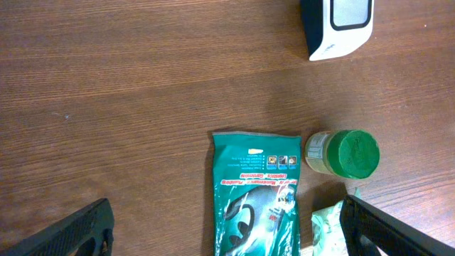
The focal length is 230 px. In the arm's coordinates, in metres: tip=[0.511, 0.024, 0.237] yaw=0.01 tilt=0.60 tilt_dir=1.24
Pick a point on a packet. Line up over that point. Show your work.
Packet: at (257, 157)
Where the gripper would land: (189, 167)
Gap right in the picture ≈ 0.096 m
Gap up in the picture ≈ 0.016 m
Picture right, in the arm's axes = (cos(yaw), sin(yaw)) = (cos(0.01), sin(0.01)) = (1.000, 0.010)
Picture up, in the arm's axes = (-sin(yaw), cos(yaw)) = (-0.010, 1.000)
Move = gap right · picture right + gap up · picture up = 0.096 · (1.000, 0.010) + 0.016 · (-0.010, 1.000) = (0.096, 0.017) m
Goal = tip + move = (0.511, 0.024) + (0.096, 0.017) = (0.607, 0.041) m
Length of the move = √(0.096² + 0.017²) = 0.097 m
Lined up before the move (within 0.02 m)? 0.097 ≥ 0.02, so no
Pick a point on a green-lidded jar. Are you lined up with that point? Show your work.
Green-lidded jar: at (342, 151)
Where the gripper would land: (189, 167)
Gap right in the picture ≈ 0.191 m
Gap up in the picture ≈ 0.025 m
Picture right, in the arm's axes = (cos(yaw), sin(yaw)) = (cos(0.01), sin(0.01)) = (1.000, 0.010)
Picture up, in the arm's axes = (-sin(yaw), cos(yaw)) = (-0.010, 1.000)
Move = gap right · picture right + gap up · picture up = 0.191 · (1.000, 0.010) + 0.025 · (-0.010, 1.000) = (0.191, 0.027) m
Goal = tip + move = (0.511, 0.024) + (0.191, 0.027) = (0.702, 0.051) m
Length of the move = √(0.191² + 0.027²) = 0.193 m
Lined up (within 0.02 m)? 0.193 ≥ 0.02, so no
